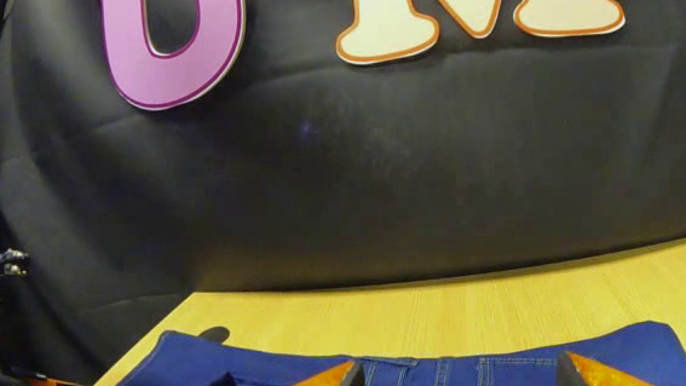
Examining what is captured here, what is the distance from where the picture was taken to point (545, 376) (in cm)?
25.6

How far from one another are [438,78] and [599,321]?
14.65 inches

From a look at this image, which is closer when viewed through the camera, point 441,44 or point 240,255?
point 441,44

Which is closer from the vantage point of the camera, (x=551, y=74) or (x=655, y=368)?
(x=655, y=368)

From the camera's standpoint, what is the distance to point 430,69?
422 mm

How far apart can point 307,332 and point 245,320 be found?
128 mm

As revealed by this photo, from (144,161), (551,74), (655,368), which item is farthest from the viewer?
(144,161)

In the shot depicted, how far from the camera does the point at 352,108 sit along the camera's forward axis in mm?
456

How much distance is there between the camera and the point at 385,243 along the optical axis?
521 millimetres

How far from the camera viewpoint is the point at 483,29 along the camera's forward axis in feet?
1.293

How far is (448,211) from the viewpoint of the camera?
0.480 meters

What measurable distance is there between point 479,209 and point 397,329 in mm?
204

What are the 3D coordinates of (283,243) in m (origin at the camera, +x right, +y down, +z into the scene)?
(-0.089, 0.082, 0.559)

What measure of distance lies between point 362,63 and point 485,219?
0.273m

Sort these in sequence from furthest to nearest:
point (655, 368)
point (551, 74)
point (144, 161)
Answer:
point (144, 161) → point (551, 74) → point (655, 368)

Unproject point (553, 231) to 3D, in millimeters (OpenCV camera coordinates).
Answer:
(278, 60, 457)

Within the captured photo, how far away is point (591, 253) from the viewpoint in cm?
46.0

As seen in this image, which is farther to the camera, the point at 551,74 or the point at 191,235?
the point at 191,235

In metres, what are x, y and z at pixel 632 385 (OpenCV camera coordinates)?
(0.092, 0.077, 0.088)

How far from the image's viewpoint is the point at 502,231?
0.475 m

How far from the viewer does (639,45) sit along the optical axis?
13.66 inches

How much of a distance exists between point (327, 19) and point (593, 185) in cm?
41.6

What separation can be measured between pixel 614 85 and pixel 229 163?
20.33 inches
